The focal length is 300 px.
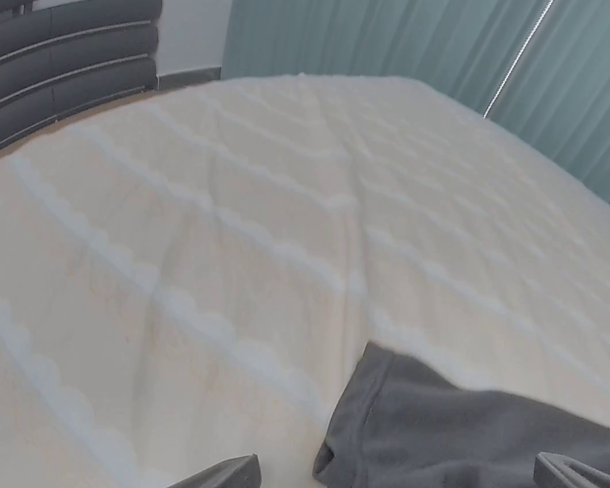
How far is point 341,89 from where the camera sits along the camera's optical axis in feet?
2.02

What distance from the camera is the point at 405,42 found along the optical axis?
1.35 meters

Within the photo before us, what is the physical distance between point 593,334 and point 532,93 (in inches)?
54.67

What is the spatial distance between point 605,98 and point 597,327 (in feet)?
4.65

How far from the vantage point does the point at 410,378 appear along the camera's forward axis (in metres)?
0.14

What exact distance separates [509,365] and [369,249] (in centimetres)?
14.0

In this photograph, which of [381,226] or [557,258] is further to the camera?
[557,258]

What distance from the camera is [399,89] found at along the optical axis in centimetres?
82.4

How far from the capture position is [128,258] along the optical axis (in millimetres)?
188

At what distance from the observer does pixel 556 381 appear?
0.523 feet

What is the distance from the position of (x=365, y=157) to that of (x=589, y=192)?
3.413 feet

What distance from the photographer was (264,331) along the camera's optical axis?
163 millimetres

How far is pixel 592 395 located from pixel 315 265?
261 millimetres

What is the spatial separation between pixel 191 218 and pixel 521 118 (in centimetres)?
153.9

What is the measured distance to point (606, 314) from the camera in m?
0.24

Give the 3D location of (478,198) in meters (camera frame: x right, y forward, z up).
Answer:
(0.226, 0.359, 0.071)

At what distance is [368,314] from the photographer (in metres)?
0.18

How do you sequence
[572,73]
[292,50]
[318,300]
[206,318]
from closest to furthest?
[206,318] → [318,300] → [572,73] → [292,50]

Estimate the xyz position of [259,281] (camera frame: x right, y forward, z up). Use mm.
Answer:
(-29, 190, -22)

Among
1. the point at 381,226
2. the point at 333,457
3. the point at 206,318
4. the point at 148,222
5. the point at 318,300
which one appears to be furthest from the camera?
the point at 381,226

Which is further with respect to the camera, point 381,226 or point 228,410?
point 381,226

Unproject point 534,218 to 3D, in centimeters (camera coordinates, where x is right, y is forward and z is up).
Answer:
(34.5, 37.5, 5.8)

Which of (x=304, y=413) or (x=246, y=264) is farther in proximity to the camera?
(x=246, y=264)
